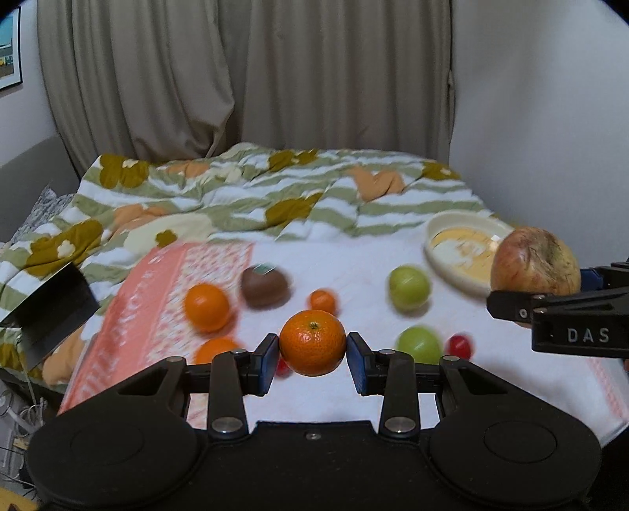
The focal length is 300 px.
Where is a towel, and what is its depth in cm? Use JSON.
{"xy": [354, 259], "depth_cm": 42.2}
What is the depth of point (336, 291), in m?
0.374
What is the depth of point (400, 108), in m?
1.335
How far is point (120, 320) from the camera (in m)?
0.325
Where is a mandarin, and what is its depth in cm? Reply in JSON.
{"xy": [312, 342], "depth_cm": 13.5}
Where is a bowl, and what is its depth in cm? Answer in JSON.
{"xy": [436, 228], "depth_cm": 45.0}
